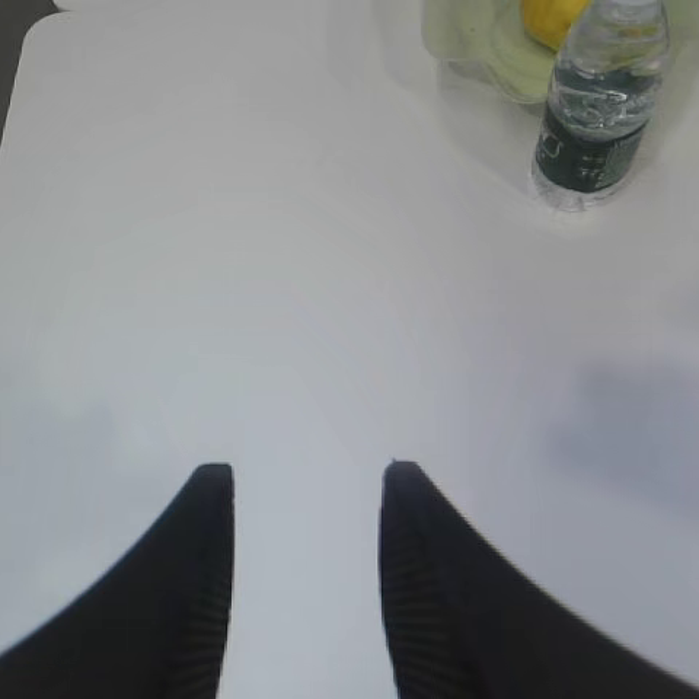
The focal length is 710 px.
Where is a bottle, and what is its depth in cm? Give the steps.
Pixel: (613, 57)
Opposite edges: (549, 89), (650, 114)
Size in the image = sqrt((650 - 549)**2 + (114 - 89)**2) = 104 px
Real size ~ 5.7 cm
Depth = focal length * real size / size in the image = 710 * 5.7 / 104 = 38.9 cm
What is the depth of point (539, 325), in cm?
45.9
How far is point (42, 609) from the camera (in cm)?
44.1
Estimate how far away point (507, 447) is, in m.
0.430
